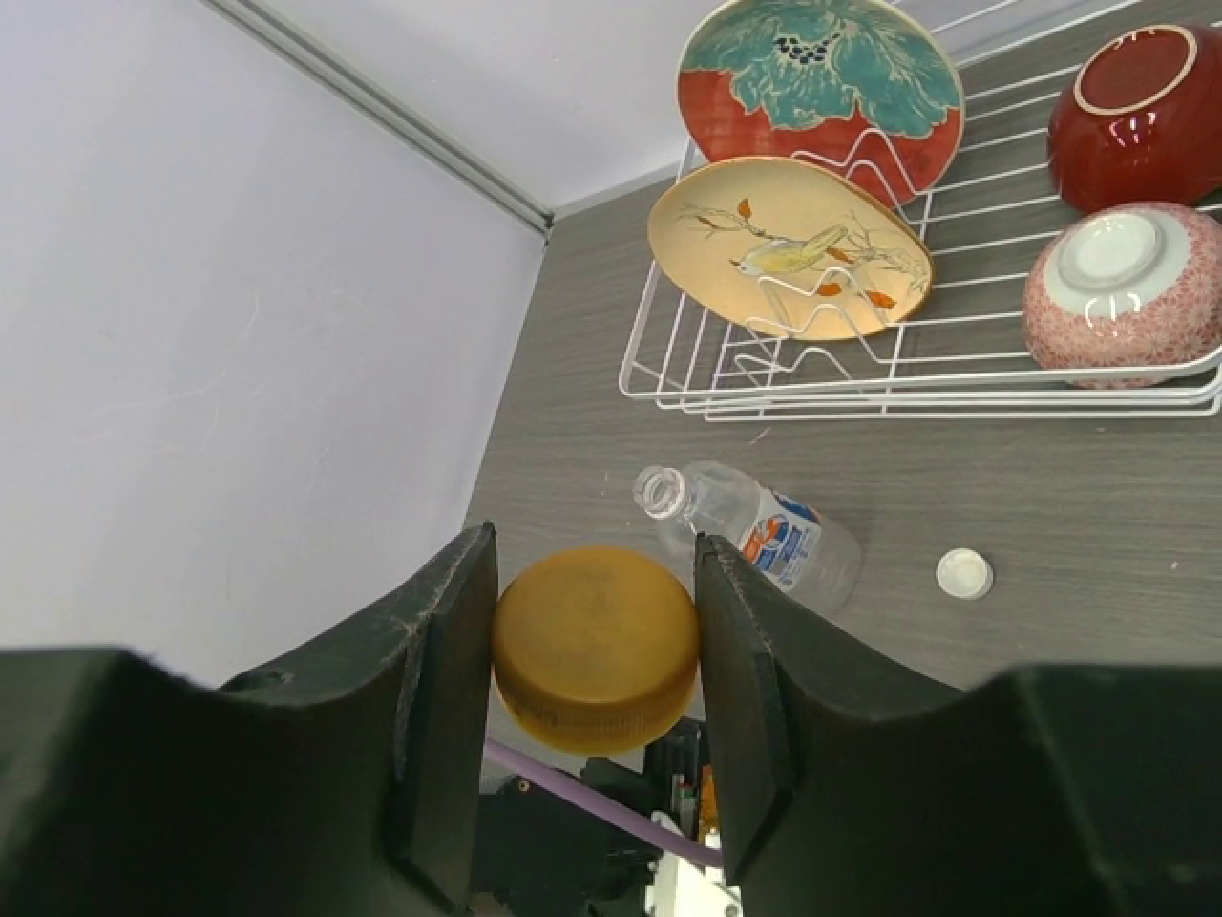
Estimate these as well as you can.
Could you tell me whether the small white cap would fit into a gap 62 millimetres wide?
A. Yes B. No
A
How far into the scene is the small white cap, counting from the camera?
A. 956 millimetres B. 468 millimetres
B
